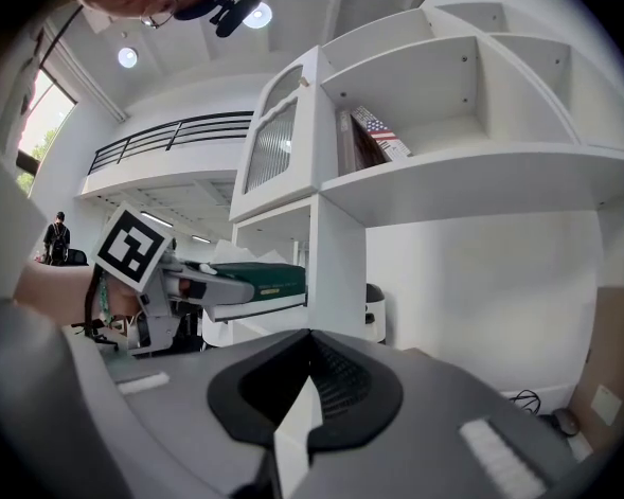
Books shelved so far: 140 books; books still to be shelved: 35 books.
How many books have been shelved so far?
A total of 140 books have been shelved so far.
Okay, how far behind the surface at (250, 307) does the surface at (397, 235) sit? Tell me briefly.
Around 89 cm, I think.
How much further away from here is the surface at (268, 180) than the surface at (315, 395)? Tell me briefly.
Roughly 11 cm farther from the camera.
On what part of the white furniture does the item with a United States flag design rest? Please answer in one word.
Shelf
the depth at the held pack near (256, 281)? Tell me briefly.
Estimated at 21 cm.
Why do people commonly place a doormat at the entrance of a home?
A doormat allows people to wipe dirt and moisture from their shoes before entering.
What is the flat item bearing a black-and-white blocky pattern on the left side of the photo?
It is a visual tracking marker.
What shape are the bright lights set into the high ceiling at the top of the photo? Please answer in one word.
Round
